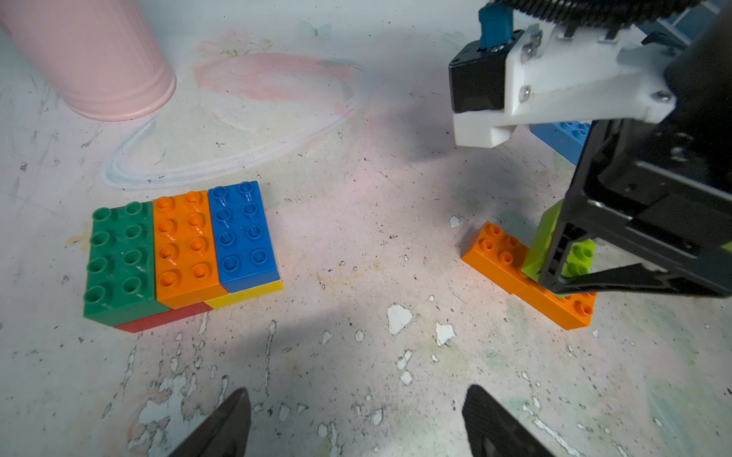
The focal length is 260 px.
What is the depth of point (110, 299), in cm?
13.4
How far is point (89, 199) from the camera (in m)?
0.197
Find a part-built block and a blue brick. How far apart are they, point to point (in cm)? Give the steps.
Part-built block: at (176, 315), depth ~ 16.2 cm
Blue brick: at (245, 254), depth ~ 15.4 cm
Gap across the image ~ 5.9 cm
Depth gap = 16.2 - 15.4 = 0.8 cm
Total distance = sqrt(gap across the image**2 + depth gap**2) = sqrt(5.9**2 + 0.8**2) = 6.0 cm
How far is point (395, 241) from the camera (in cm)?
21.4
